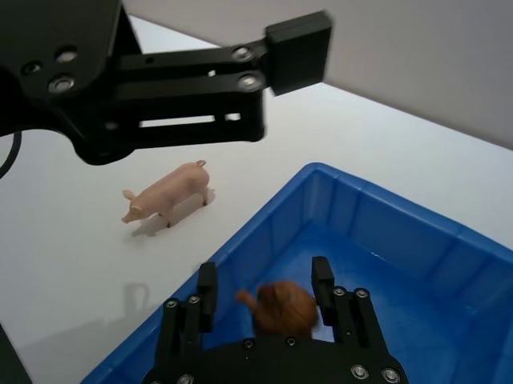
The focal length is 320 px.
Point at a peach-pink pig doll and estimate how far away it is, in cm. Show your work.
Position in the image: (168, 196)
Edges: (122, 220), (209, 181)
Span in pixels = sqrt((209 - 122)**2 + (220 - 181)**2) = 95 px
Physical span ~ 9.2 cm
Distance from the camera = focal length * physical span / span in pixels = 320 * 9.2 / 95 = 31.0 cm
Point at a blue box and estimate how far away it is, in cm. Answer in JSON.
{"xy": [384, 232], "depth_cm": 26.2}
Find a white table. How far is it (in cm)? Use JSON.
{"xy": [80, 264], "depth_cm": 30.3}
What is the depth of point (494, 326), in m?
0.200
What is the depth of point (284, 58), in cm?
8.5
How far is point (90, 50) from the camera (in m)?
0.077
